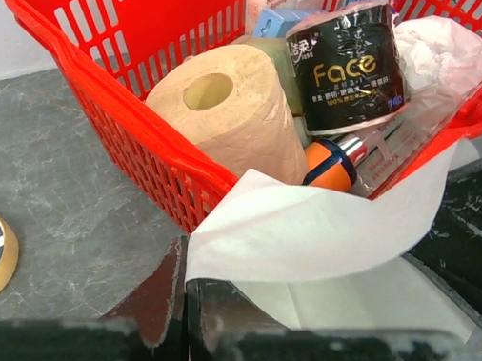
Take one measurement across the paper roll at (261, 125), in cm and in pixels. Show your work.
Physical size ≈ 13.6 cm
Endpoints: (184, 62), (305, 161)
Apparent size = √((305 - 184)² + (161 - 62)²) = 156 px
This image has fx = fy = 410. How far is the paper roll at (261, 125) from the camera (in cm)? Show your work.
Distance from the camera = focal length · physical size / apparent size = 410 · 13.6 / 156 = 35.7 cm
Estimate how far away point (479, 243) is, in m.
0.122
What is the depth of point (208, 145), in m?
0.300
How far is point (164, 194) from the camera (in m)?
0.403
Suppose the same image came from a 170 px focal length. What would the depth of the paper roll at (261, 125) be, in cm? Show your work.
Distance from the camera = focal length · physical size / apparent size = 170 · 13.6 / 156 = 14.8 cm
